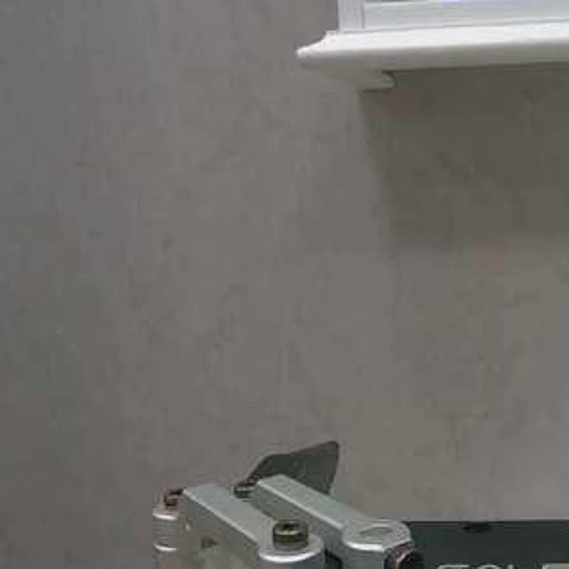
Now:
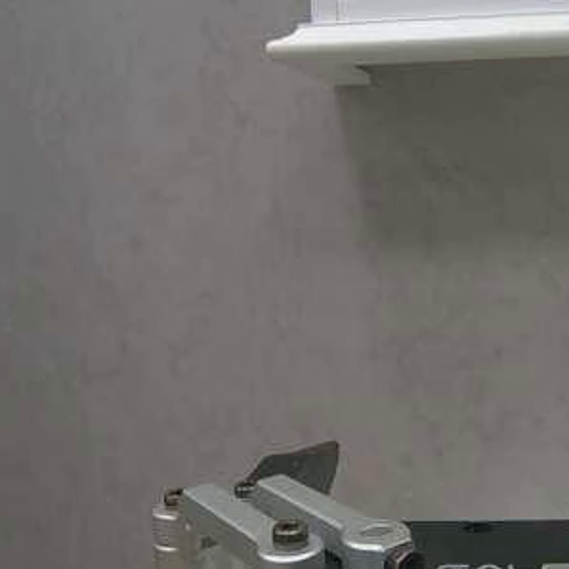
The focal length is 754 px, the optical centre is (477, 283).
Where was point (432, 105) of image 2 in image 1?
[452, 108]
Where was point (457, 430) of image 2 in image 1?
[475, 422]
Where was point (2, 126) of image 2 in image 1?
[40, 129]
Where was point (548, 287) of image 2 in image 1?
[564, 284]
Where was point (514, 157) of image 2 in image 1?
[532, 158]
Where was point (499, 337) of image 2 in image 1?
[516, 332]
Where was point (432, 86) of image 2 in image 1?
[453, 90]
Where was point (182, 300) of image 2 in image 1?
[210, 296]
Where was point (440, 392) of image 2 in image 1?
[459, 385]
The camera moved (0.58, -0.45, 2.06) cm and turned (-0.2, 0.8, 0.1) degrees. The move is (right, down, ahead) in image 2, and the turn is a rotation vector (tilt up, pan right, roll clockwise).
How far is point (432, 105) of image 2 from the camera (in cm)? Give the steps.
In image 1: (452, 108)
Lens distortion: small
With the camera's turn undone = (452, 108) rotated by (0.2, -0.8, -0.1) degrees = (441, 105)
Disparity in x = 441 − 432 = 9 px, too small to triangulate
Depth by eye ≈ 56.3 cm
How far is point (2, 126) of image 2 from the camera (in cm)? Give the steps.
In image 1: (40, 129)
Lens distortion: too large to triangulate
Depth by eye ≈ 61.1 cm
